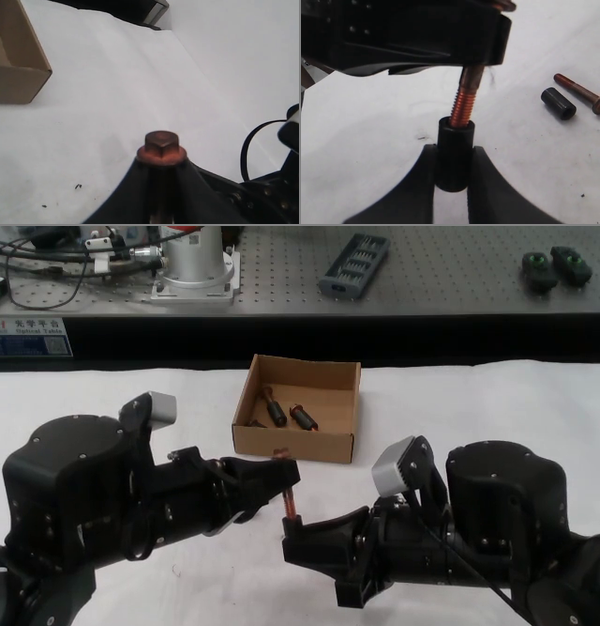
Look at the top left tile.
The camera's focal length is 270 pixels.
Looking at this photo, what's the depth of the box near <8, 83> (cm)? 24.5 cm
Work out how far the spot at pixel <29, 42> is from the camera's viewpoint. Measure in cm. 28.2 cm
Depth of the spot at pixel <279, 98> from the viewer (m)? 0.669 m
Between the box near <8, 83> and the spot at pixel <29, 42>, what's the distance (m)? 0.059 m
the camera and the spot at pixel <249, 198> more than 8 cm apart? yes
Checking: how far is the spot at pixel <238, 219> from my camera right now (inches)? 2.8 in
